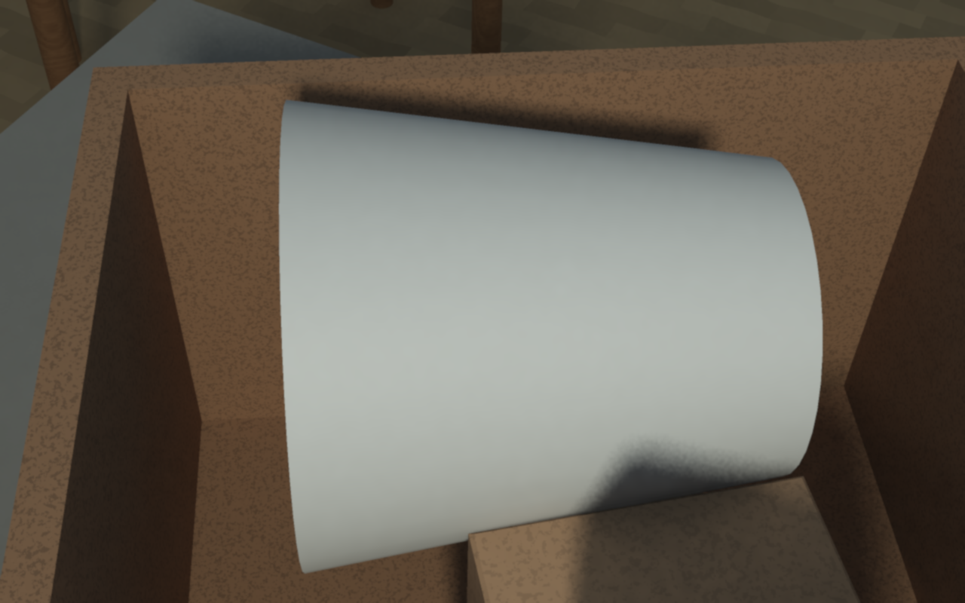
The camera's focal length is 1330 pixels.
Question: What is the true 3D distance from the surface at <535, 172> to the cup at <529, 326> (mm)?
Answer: About 29 millimeters.

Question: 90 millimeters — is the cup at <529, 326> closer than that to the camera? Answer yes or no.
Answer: No.

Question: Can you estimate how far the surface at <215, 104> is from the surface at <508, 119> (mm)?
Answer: About 65 millimeters.

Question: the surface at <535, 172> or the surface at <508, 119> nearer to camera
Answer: The surface at <535, 172>.

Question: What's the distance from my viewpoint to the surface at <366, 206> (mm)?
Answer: About 218 millimeters.

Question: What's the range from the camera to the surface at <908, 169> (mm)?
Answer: About 324 millimeters.

